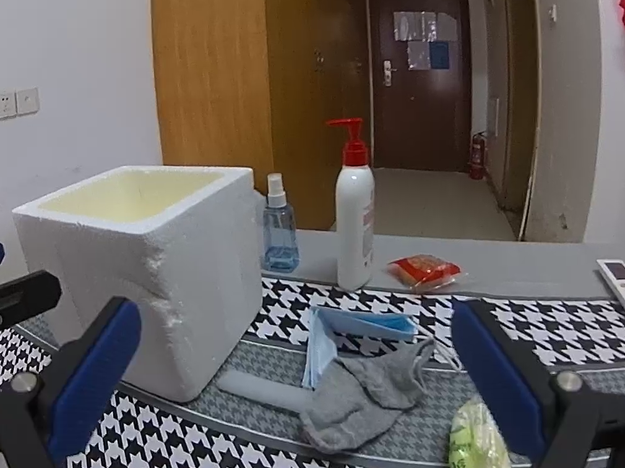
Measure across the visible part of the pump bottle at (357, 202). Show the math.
True span ≈ 4.5 cm
Opposite edges: (335, 204), (374, 202)
Apparent span = √((374 - 335)² + (204 - 202)²) = 39 px
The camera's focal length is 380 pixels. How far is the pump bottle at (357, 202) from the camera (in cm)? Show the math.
Depth = focal length × true span / apparent span = 380 × 4.5 / 39 = 43.8 cm
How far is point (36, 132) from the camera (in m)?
1.079
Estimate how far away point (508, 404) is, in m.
0.068
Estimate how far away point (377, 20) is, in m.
3.512
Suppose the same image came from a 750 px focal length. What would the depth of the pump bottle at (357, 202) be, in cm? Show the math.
Depth = focal length × true span / apparent span = 750 × 4.5 / 39 = 86.5 cm
